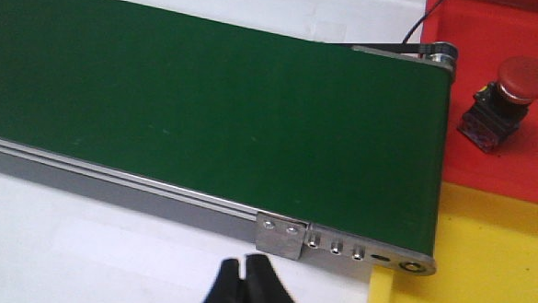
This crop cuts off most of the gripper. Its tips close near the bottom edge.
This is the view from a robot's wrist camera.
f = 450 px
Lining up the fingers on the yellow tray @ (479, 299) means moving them one hundred sixty-eight millimetres right and one hundred thirty millimetres down.
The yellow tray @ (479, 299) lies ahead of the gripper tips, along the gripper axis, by one hundred seventy-one millimetres.
